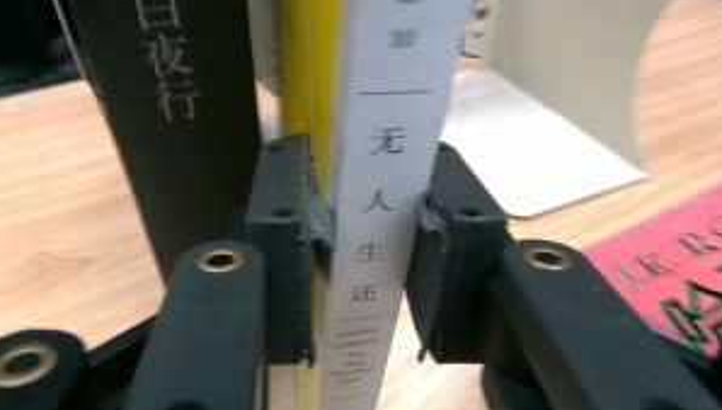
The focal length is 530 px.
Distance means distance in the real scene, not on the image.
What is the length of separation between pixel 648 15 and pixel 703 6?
0.28 metres

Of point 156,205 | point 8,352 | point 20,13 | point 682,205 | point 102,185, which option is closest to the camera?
point 8,352

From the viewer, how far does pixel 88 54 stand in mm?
115

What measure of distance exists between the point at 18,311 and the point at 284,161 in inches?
6.82

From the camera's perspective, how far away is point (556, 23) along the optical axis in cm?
30.7

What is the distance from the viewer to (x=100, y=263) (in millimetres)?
227

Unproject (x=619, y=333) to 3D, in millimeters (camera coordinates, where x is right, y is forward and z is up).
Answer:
(30, 64, -15)

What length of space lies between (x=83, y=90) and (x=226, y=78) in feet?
0.89

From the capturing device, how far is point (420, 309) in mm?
91

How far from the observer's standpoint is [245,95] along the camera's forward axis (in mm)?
132

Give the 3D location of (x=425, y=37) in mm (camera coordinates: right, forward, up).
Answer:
(8, 70, 22)

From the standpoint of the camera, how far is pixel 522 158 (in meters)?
0.29

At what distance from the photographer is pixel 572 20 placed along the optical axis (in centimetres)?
29.5

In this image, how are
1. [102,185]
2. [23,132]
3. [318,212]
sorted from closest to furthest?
[318,212]
[102,185]
[23,132]

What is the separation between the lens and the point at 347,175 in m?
0.08

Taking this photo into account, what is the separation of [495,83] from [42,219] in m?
0.28

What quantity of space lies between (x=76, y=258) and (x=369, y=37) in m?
0.21

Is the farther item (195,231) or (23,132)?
(23,132)

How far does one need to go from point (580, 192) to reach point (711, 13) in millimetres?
301

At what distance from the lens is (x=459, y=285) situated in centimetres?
8.4

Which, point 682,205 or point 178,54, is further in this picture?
point 682,205

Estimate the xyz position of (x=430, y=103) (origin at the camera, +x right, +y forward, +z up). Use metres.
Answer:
(0.010, 0.077, 0.015)

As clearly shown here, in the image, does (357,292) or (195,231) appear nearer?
(357,292)
